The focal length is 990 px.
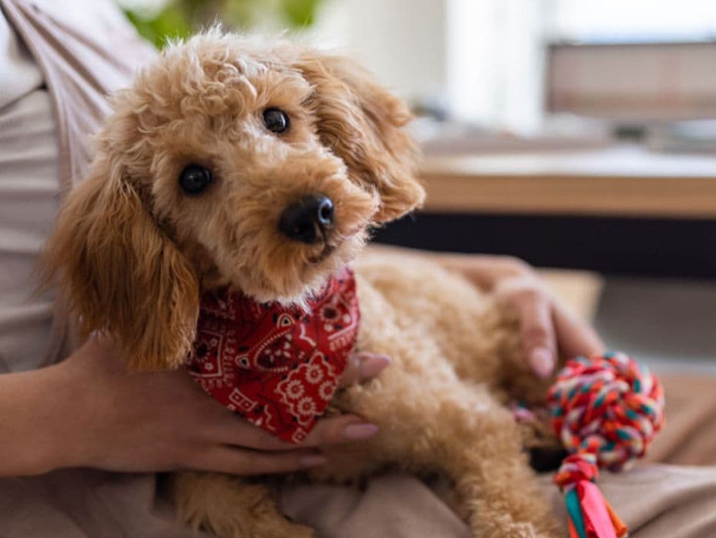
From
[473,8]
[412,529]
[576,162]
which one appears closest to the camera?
[412,529]

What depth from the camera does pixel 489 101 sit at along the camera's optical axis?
3.16 meters

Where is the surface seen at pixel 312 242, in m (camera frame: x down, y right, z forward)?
(-0.02, -0.03, 0.68)

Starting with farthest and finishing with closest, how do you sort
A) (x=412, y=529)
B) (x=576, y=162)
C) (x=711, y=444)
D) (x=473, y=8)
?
1. (x=473, y=8)
2. (x=576, y=162)
3. (x=711, y=444)
4. (x=412, y=529)

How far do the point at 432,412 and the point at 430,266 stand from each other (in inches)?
9.9

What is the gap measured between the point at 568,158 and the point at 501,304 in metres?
0.33

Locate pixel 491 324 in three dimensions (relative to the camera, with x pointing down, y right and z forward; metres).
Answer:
(0.06, 0.14, 1.00)

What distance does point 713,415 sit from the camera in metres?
1.03

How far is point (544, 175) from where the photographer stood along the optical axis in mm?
1119

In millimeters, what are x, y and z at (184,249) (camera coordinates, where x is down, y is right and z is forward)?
(-14, -132, 758)

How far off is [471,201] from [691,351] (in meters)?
0.58

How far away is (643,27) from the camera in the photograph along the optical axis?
9.43 ft

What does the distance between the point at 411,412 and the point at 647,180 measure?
436 mm

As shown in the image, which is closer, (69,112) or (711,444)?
(69,112)

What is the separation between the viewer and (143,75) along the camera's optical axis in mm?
782

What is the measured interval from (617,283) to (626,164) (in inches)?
29.4

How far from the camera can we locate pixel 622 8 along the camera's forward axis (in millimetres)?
2906

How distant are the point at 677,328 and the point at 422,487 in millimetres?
1012

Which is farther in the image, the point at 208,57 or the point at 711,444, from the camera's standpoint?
the point at 711,444

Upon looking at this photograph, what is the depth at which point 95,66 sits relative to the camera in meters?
0.85

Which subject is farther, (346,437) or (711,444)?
(711,444)

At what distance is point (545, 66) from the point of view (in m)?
1.83

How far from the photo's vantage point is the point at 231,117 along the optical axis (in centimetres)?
75
